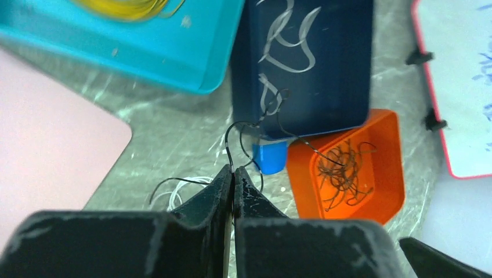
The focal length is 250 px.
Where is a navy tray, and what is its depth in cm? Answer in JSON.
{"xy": [303, 48], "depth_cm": 34.2}
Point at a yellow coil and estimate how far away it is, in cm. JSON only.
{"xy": [134, 11], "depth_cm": 22.6}
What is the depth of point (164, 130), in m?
0.268
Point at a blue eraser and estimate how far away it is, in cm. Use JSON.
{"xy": [268, 153], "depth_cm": 31.5}
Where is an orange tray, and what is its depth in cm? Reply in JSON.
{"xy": [380, 175], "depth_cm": 45.4}
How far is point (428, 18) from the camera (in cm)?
42.3
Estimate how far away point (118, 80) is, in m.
0.239
